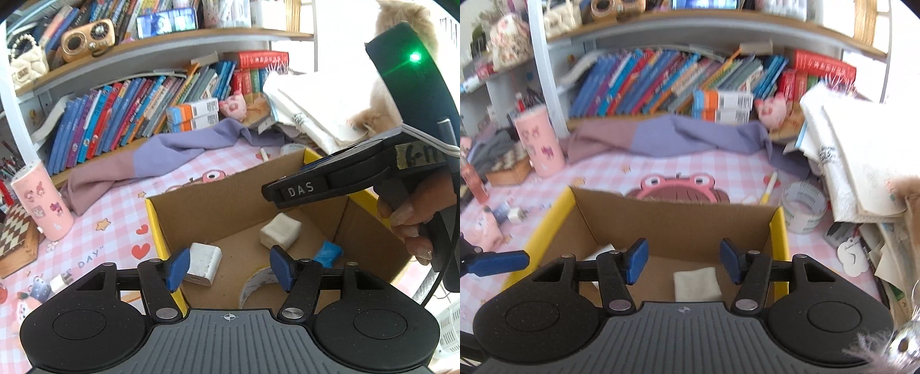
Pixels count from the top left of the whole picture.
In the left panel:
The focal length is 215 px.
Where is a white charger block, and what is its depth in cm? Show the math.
Location: (203, 263)
Opposite edges: (199, 284), (207, 244)
Size in pixels = √((207 − 199)² + (284 − 244)²) = 41 px
True size ≈ 5.5 cm
Distance from the camera = focal length × true size / size in pixels = 215 × 5.5 / 41 = 28.8 cm
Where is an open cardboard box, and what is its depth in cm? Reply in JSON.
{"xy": [230, 198], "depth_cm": 29.1}
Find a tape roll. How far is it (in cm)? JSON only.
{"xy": [258, 283], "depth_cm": 25.3}
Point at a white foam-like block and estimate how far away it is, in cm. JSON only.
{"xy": [280, 234], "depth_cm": 29.1}
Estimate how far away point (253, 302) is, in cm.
24.7
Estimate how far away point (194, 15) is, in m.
0.391
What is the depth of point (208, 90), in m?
0.594
